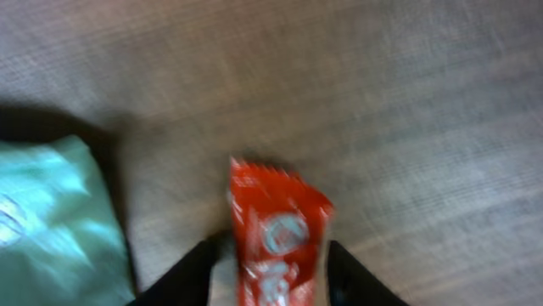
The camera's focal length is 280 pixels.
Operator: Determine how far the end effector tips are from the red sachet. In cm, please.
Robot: 2.1 cm
